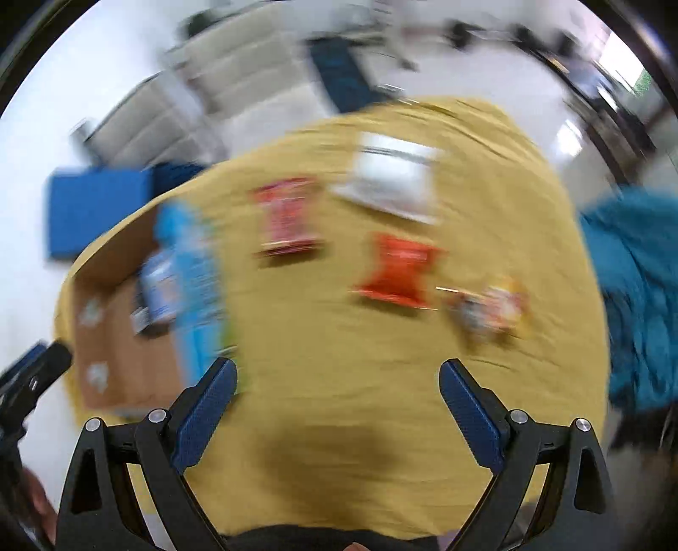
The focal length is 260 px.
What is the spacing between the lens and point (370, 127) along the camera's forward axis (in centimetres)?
33.2

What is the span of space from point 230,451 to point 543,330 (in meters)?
0.449

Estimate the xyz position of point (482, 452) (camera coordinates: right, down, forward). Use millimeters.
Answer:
(50, 56, 66)

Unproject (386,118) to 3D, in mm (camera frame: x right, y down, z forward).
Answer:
(76, -257, 332)

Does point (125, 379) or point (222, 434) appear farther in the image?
point (125, 379)

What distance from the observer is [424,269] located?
0.943 feet

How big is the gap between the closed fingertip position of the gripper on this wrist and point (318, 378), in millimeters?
181

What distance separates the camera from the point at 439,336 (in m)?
0.275

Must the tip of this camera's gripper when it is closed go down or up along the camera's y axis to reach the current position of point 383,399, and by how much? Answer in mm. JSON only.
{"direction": "down", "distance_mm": 92}

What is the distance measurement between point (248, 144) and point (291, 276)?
688mm

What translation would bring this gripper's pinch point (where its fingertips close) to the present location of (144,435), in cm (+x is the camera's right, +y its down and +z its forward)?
(-6.1, 0.9, -7.5)

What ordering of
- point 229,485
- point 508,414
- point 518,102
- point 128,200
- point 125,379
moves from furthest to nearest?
point 518,102
point 128,200
point 125,379
point 229,485
point 508,414

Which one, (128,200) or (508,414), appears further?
(128,200)

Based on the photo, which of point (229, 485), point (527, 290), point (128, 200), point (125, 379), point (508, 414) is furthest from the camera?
point (128, 200)

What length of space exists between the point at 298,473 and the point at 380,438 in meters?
0.122

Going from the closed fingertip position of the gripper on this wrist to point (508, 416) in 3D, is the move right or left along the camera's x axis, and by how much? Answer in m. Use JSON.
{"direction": "right", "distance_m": 0.057}

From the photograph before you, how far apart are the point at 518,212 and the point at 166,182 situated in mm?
974

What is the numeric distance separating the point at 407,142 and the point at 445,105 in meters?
0.153

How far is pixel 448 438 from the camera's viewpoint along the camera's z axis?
9.91 inches

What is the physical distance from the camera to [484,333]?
0.239 m

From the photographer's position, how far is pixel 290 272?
0.323 m

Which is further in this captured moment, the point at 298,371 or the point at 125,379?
the point at 125,379

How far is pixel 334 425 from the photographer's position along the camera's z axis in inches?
11.05

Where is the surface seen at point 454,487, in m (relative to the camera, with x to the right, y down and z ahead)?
(0.150, 0.256, 0.236)

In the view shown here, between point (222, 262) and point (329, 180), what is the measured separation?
18.5cm

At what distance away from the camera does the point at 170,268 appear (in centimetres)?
29.9

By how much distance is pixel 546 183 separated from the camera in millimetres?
263
